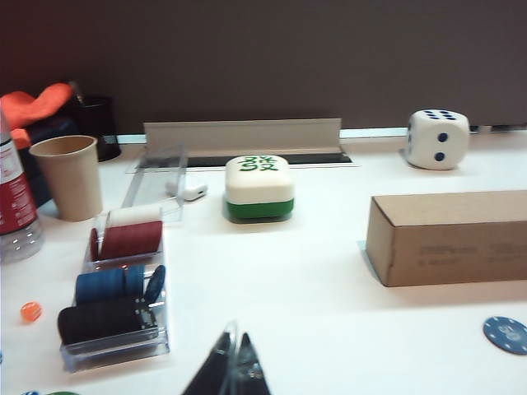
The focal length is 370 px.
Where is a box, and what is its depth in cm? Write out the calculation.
Position in the image: (441, 238)
Edges: (445, 194), (448, 282)
Size in pixels = √((448 - 445)² + (282 - 194)²) = 88 px
Actual size ≈ 8.7 cm
Depth = focal length · actual size / size in pixels = 370 · 8.7 / 88 = 36.6 cm
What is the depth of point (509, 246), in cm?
34.9
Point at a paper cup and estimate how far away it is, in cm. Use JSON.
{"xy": [67, 160], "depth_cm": 43.1}
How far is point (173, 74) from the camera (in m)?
0.677
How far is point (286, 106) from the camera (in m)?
0.722
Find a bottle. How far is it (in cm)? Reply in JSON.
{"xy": [20, 228], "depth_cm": 38.8}
